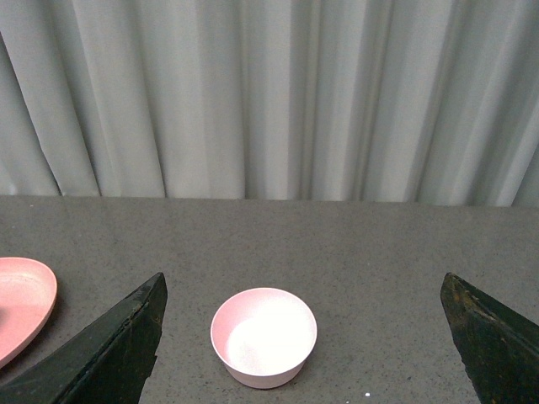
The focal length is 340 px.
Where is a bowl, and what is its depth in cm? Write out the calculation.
Position in the image: (263, 336)
Edge pixels: (234, 377), (290, 293)
Span in pixels = sqrt((290 - 234)**2 + (377 - 293)**2) = 101 px
Actual span ~ 12.1 cm
Depth = focal length * actual span / span in pixels = 340 * 12.1 / 101 = 40.7 cm
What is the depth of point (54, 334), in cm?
42.6
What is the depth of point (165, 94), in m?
0.621
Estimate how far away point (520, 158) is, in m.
0.663
